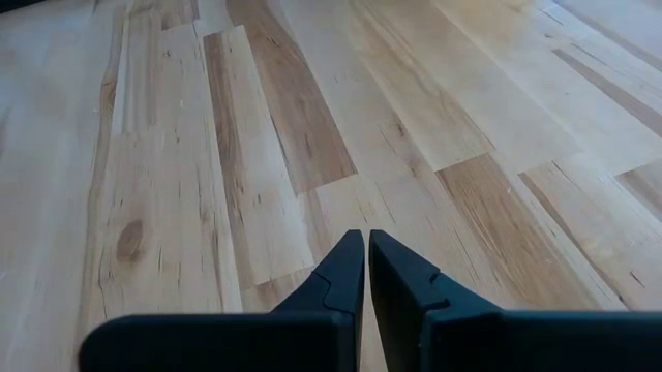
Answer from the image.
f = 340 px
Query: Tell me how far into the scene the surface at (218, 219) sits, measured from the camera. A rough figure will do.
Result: 21 cm, roughly.
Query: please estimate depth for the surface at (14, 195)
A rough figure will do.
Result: 25 cm from the camera.
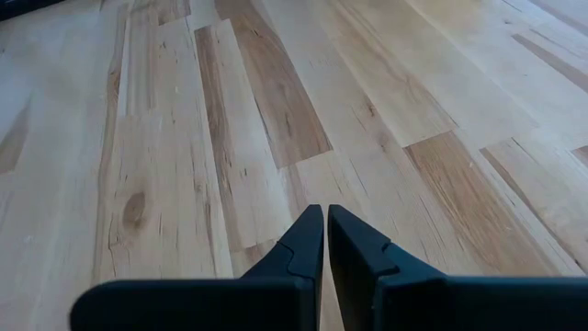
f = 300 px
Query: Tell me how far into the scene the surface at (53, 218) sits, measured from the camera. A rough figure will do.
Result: 23 cm, roughly.
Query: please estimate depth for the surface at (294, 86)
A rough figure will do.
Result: 26 cm from the camera.
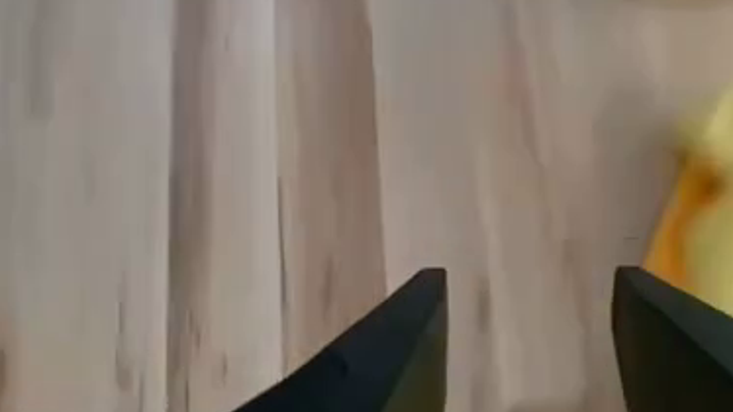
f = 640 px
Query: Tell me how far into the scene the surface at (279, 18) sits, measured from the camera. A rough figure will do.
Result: 30 cm, roughly.
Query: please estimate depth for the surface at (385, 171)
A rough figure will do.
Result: 28 cm from the camera.
